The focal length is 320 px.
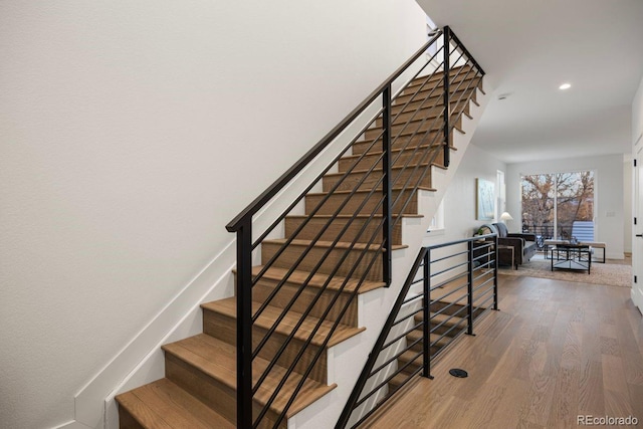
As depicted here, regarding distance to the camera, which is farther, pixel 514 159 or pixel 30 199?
pixel 514 159

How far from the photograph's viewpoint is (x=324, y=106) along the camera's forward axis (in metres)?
2.97

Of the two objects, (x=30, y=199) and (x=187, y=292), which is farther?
(x=187, y=292)

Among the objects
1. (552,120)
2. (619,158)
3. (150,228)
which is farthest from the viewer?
(619,158)

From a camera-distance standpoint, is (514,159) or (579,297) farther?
(514,159)

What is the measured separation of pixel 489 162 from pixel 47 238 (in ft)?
30.5

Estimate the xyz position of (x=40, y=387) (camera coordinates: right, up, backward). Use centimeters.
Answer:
(-130, -80, -146)

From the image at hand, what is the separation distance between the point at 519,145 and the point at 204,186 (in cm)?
788

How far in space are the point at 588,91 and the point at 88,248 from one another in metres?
5.66

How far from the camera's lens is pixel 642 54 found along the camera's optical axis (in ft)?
10.3

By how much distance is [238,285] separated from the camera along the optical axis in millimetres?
1061

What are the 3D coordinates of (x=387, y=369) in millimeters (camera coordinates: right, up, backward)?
(667, -1568, -3193)

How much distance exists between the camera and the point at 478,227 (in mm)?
7367

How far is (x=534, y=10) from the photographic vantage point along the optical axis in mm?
2477

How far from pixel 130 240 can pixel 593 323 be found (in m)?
4.49

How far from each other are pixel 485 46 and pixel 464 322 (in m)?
2.88

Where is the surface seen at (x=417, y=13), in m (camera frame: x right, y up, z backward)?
(1.38, 2.90, -4.54)

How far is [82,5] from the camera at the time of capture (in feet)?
5.16

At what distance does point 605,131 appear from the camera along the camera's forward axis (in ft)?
20.4

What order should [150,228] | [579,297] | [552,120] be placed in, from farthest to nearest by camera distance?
[552,120] > [579,297] > [150,228]

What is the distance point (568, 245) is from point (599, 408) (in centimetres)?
624

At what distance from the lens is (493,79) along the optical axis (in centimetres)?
369

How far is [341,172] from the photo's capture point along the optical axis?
9.82 feet
